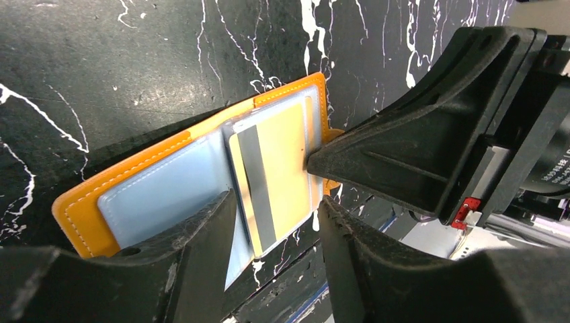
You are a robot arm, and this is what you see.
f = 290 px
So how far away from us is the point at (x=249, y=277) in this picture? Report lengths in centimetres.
20.5 cm.

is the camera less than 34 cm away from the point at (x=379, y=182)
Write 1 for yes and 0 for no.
1

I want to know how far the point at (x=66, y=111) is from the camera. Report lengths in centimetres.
10.2 cm.

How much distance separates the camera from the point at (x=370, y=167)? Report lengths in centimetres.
17.5 cm.

